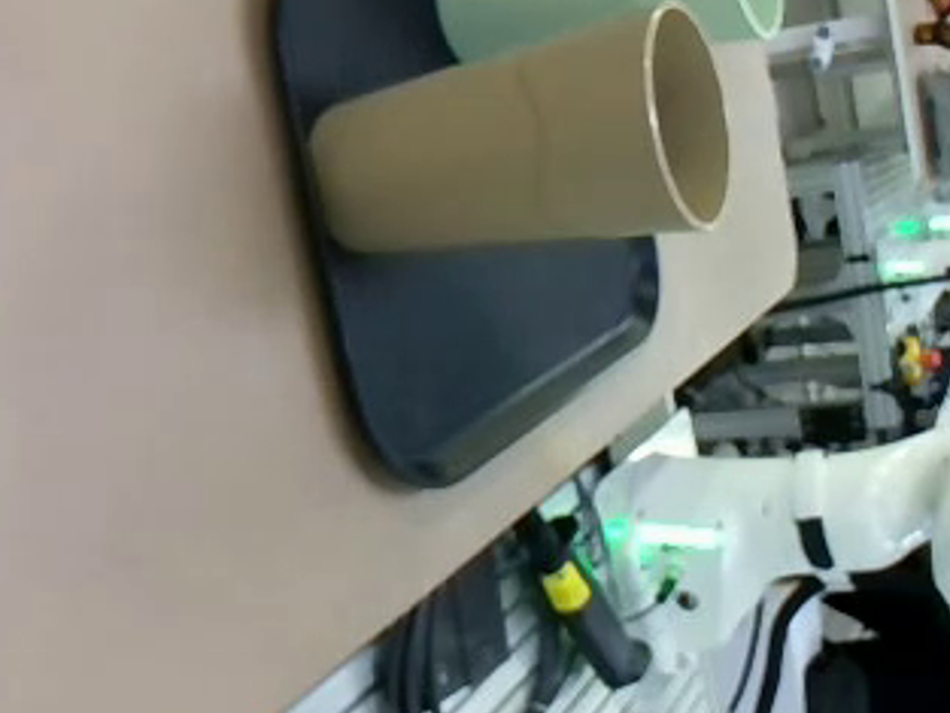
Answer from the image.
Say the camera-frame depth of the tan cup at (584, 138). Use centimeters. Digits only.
37.5
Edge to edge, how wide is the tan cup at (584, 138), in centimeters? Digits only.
7.0
